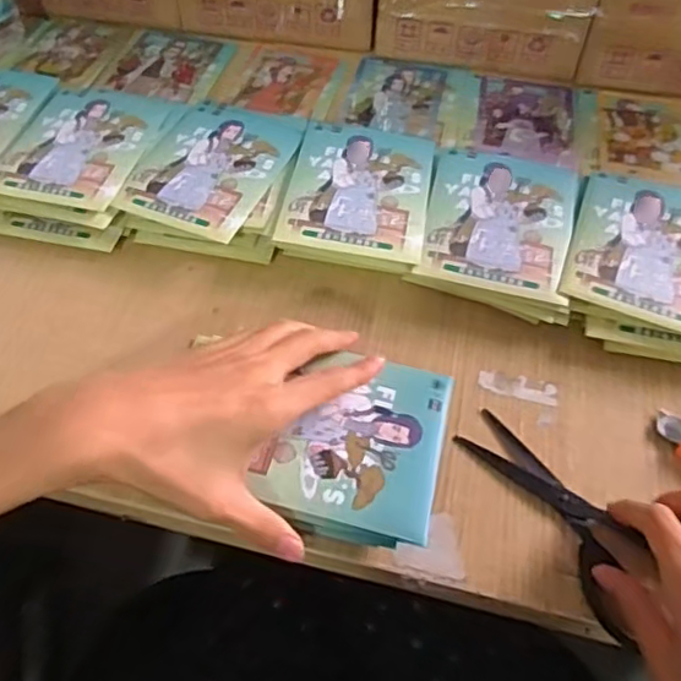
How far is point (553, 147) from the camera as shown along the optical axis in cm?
62.2

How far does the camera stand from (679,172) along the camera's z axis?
23.65 inches

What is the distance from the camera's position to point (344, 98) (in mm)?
658

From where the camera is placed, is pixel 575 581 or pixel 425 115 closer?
pixel 575 581

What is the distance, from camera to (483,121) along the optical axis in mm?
639

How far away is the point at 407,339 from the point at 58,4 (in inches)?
21.34

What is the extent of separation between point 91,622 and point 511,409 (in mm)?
438

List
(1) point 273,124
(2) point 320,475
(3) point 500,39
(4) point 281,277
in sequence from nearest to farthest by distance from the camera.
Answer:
(2) point 320,475
(4) point 281,277
(1) point 273,124
(3) point 500,39

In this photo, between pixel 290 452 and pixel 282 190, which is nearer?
pixel 290 452

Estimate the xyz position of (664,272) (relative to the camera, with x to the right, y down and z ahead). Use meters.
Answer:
(0.229, -0.051, 0.502)

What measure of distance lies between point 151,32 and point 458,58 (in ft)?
1.07

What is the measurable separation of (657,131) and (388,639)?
1.595ft

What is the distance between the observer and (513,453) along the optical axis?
461 millimetres

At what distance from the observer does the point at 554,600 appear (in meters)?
0.41

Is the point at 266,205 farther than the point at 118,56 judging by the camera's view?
No

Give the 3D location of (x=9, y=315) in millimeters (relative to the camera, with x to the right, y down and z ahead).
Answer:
(-238, -20, 507)

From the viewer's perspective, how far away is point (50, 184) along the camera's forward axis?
53.8 cm

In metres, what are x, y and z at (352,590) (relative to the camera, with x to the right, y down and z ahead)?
(0.008, 0.186, 0.575)

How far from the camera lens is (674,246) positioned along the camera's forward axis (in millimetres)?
517

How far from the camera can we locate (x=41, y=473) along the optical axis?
0.34 m

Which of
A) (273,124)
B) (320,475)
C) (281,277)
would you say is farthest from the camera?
(273,124)

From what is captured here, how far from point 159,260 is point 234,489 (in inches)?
9.01

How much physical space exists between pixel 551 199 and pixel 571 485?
22.1 centimetres
